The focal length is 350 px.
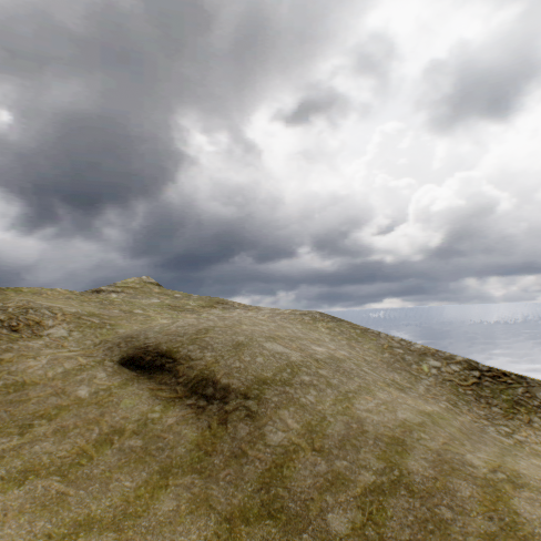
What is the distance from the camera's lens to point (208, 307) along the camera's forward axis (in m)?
43.6

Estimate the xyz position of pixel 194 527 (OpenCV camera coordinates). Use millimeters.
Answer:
(-2160, 7303, 10041)

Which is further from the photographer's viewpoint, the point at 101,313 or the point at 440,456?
the point at 101,313

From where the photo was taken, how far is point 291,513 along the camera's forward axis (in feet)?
34.6

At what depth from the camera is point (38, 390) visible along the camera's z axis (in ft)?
52.2

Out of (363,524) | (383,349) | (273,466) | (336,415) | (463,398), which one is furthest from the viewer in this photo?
(383,349)

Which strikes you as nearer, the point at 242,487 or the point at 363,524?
the point at 363,524

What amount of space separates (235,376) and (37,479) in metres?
8.51

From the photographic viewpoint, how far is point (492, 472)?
12.9 meters

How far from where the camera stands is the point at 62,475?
37.0 ft

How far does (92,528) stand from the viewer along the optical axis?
9.52 metres

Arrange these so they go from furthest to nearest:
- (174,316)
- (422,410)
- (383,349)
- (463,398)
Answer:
(174,316) > (383,349) > (463,398) > (422,410)

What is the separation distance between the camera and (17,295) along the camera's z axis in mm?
28180

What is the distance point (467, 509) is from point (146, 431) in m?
11.2

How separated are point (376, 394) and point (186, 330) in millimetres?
11656

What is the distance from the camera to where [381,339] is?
34781 millimetres

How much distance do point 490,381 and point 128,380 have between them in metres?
28.3

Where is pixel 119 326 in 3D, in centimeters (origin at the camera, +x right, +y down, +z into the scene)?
(-1136, 433, 2627)

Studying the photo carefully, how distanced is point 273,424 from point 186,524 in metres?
5.02

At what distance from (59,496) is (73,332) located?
51.1 feet

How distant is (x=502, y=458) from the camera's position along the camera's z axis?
51.0 ft

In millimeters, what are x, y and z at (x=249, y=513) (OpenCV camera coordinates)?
(-619, 7219, 10507)

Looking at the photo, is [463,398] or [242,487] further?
[463,398]
